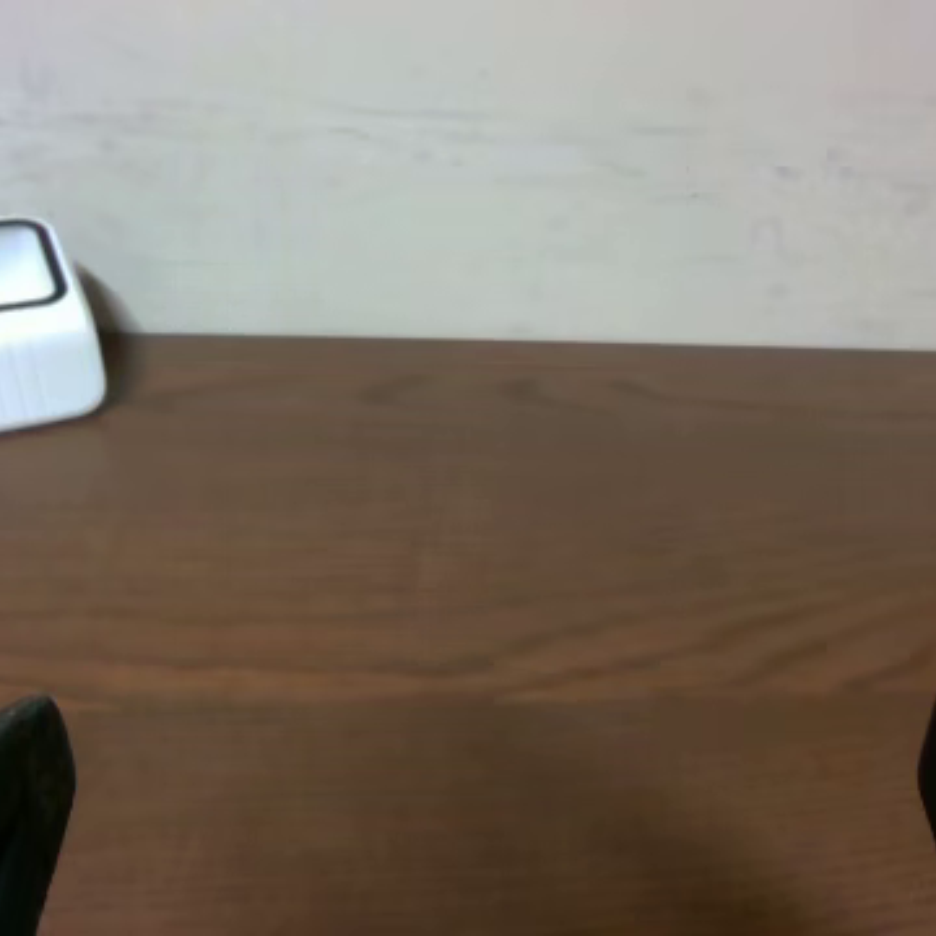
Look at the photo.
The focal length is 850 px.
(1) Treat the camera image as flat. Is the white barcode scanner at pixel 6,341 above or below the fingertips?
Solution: above
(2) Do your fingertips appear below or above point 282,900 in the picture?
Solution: above
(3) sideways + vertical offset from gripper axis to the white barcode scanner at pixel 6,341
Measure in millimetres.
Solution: left by 253 / down by 52
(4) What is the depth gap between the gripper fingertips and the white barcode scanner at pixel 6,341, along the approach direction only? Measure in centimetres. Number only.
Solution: 35.1
